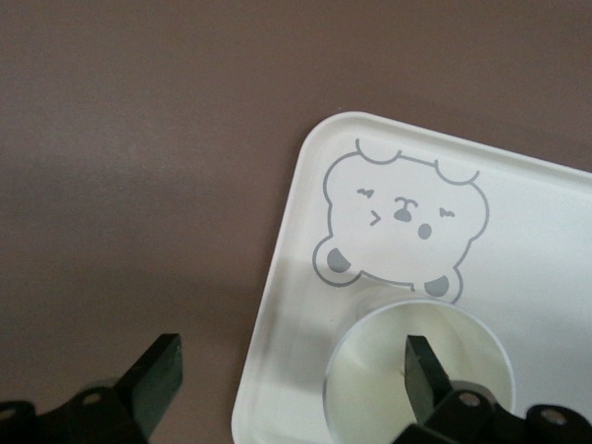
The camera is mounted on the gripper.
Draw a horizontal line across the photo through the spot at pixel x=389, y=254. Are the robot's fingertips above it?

No.

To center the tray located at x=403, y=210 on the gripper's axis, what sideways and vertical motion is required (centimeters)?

Right by 6.2 centimeters and up by 5.7 centimeters.

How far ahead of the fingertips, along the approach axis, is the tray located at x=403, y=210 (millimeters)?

73 millimeters.

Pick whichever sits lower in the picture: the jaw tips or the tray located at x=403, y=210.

The jaw tips.

